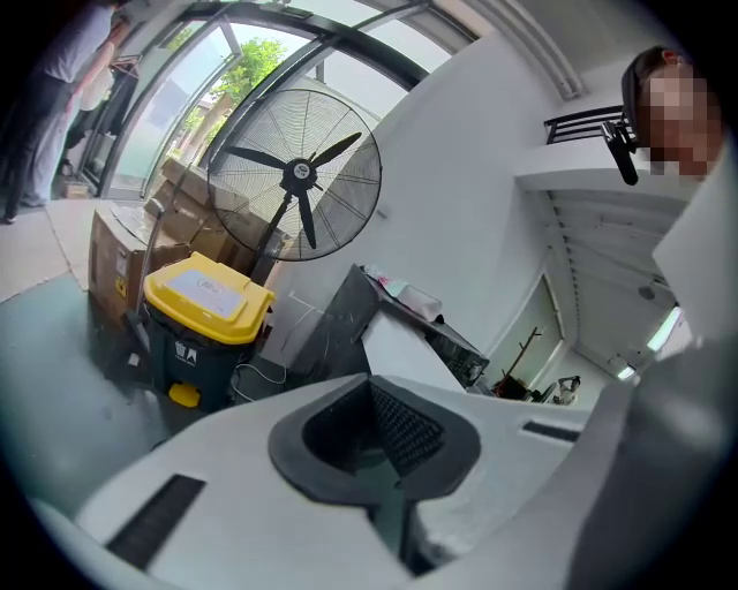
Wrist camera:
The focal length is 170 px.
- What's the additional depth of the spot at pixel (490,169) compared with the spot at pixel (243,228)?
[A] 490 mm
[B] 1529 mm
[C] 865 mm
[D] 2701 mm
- A
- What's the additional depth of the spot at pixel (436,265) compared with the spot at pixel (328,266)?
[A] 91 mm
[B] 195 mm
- B
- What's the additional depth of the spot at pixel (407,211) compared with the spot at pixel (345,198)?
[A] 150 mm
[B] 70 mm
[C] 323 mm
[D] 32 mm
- C
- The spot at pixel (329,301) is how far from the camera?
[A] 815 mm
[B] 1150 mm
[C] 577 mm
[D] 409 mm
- B
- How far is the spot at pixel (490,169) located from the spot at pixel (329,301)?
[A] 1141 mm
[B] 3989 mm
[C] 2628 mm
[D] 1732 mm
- D
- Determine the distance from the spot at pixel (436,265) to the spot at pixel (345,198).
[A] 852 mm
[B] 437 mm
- A
